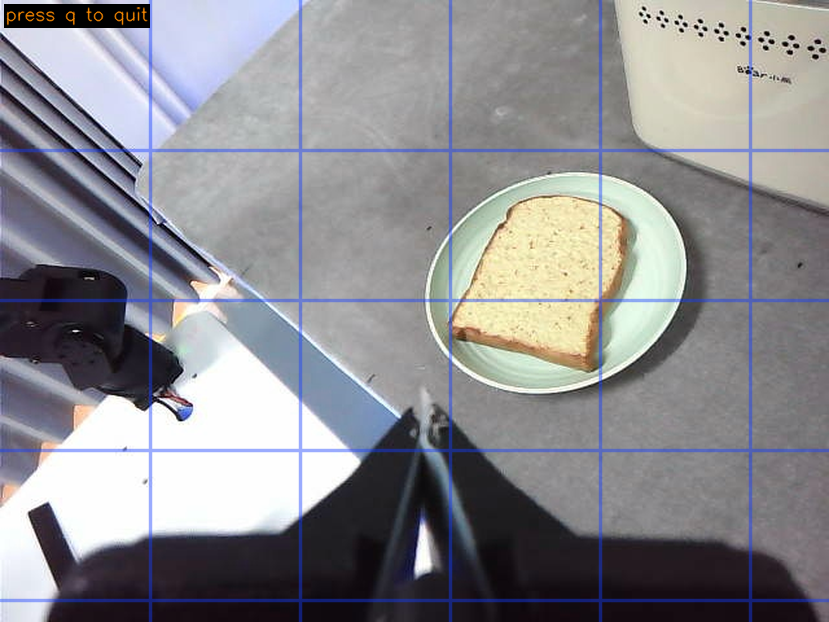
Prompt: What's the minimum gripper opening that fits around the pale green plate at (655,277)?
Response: 19.6cm

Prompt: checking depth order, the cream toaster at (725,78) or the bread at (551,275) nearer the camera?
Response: The cream toaster

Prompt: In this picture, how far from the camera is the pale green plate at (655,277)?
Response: 42.9cm

